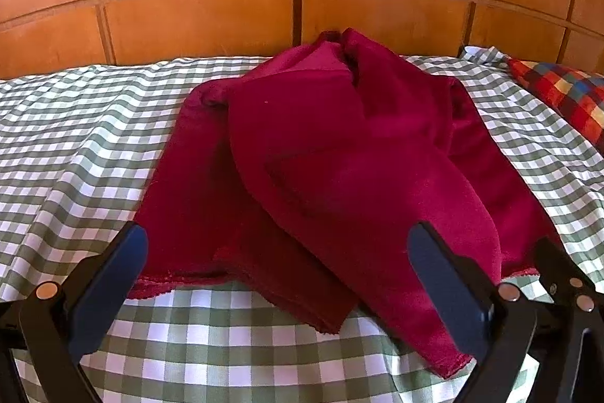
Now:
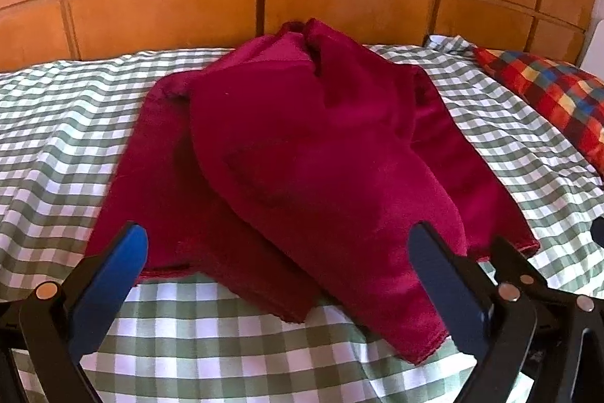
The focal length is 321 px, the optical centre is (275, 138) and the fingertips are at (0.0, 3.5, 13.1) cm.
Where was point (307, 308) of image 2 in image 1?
[342, 319]
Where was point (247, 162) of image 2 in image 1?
[286, 171]
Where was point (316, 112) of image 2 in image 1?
[354, 122]
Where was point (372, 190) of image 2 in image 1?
[410, 202]
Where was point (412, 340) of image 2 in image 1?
[443, 353]
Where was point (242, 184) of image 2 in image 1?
[281, 192]
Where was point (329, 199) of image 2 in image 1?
[367, 209]
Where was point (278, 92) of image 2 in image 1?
[316, 101]
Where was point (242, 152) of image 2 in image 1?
[280, 161]
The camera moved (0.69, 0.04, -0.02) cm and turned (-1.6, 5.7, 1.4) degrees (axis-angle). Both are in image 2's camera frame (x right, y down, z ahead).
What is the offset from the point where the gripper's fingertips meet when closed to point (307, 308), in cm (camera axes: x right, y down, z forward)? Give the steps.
Same point in image 1: (342, 319)
Lens distortion: too large to triangulate
Depth ≈ 18.4 cm
Right of the camera ≈ 2.0 cm
Down from the camera ≈ 10.9 cm
From the fingertips = (right, down, depth) - fingertips = (2.0, 10.9, 18.4) - (0.0, 3.5, 13.1) = (2.0, 7.4, 5.3) cm
Between the fingers? no
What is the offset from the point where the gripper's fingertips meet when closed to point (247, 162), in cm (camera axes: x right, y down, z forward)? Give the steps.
Same point in image 1: (286, 171)
Lens distortion: small
With the camera's turn undone = (286, 171) rotated by (1.6, -5.7, -1.4) degrees = (255, 162)
Shift in x = 255 - 247 = 8 px, too small to triangulate
Depth ≈ 23.5 cm
Right of the camera = (x - centre x) * depth / focal length = (247 - 275) * 23.5 / 321 = -2.0 cm
Down from the camera = (y - centre y) * depth / focal length = (162 - 138) * 23.5 / 321 = 1.8 cm
From the fingertips = (right, down, depth) - fingertips = (-2.0, 1.8, 23.5) - (0.0, 3.5, 13.1) = (-2.0, -1.7, 10.4) cm
Between the fingers? no
